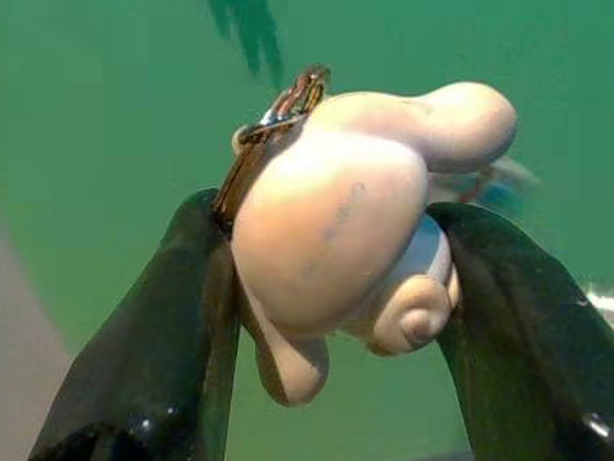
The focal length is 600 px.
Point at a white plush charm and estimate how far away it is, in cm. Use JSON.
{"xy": [339, 248], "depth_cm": 7.5}
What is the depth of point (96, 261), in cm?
19.2
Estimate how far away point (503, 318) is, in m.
0.07
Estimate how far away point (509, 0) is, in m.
0.17
